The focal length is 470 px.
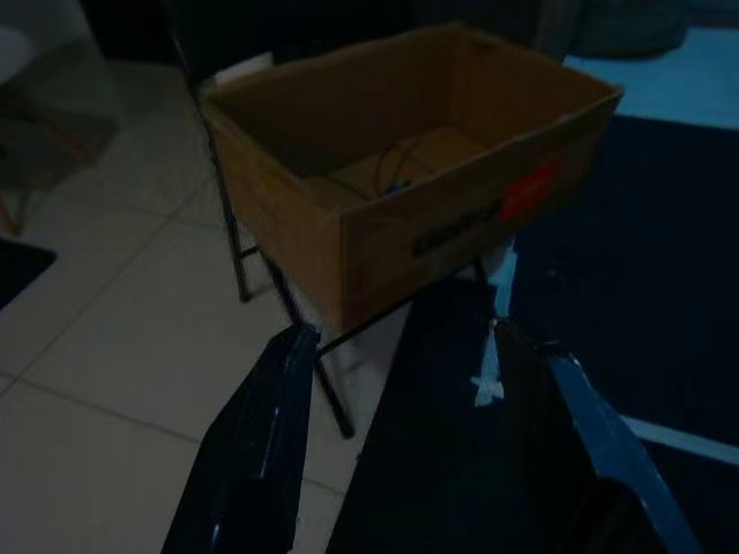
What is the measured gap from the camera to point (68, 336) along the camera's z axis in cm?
101.8

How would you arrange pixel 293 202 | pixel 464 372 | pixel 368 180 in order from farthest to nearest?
pixel 464 372, pixel 368 180, pixel 293 202

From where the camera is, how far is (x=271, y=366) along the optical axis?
0.277 feet

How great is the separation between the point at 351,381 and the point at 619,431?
2.849 ft

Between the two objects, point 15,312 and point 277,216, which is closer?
point 277,216

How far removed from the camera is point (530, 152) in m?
0.516

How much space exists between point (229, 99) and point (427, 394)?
60.8 cm

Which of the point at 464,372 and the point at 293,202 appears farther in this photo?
the point at 464,372

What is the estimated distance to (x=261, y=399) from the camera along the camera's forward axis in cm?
7.6

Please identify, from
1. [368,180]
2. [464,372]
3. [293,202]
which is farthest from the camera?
[464,372]

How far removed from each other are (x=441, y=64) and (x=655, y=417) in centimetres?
72.3

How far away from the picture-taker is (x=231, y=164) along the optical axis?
55.3 cm

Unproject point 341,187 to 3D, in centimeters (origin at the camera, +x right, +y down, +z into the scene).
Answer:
(-5.1, -14.0, 71.8)

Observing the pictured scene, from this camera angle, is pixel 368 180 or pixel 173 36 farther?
pixel 368 180

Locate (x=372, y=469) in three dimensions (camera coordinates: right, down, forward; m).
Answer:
(-0.004, 0.325, 0.803)

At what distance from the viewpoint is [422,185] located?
0.438 m

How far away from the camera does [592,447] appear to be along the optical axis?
0.221 ft

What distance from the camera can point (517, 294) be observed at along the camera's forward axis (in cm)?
105.5

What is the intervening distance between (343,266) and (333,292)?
4.9 centimetres

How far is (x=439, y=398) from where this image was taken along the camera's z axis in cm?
88.3

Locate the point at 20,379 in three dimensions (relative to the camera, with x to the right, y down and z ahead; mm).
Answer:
(-718, 202, 948)

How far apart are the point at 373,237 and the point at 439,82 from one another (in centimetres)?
44.8

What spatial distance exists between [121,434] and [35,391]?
0.747 ft
